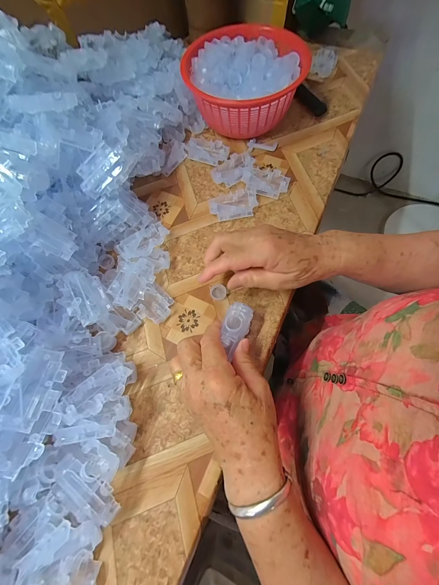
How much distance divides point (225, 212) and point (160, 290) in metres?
0.147

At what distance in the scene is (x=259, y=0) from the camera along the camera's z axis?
0.536 meters

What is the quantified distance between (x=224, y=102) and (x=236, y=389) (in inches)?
14.72

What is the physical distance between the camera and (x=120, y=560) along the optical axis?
237 millimetres

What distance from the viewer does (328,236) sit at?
0.284 metres

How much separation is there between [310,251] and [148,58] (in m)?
0.447

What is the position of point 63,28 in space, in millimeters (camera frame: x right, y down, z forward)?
(-237, -402, 384)

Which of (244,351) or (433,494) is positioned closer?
(433,494)

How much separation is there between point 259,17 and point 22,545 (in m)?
0.949

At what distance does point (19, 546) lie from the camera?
22.0 cm

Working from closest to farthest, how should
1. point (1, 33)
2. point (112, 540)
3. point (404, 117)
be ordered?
point (112, 540) < point (1, 33) < point (404, 117)

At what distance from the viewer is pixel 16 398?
0.737ft

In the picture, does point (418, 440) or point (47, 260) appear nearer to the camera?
point (418, 440)

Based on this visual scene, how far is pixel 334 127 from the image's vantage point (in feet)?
1.404

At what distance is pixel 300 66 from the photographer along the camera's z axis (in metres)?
0.389

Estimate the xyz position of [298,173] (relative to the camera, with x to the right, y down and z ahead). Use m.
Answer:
(0.125, -0.188, 0.398)

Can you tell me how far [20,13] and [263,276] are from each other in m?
0.495

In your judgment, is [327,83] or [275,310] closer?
[275,310]

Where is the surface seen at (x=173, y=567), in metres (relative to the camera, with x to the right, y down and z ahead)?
(-0.043, 0.254, 0.233)

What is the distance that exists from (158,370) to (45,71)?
1.286 ft

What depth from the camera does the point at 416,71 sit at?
937 mm

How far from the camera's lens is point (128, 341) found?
0.314 metres

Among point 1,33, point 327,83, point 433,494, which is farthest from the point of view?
point 327,83
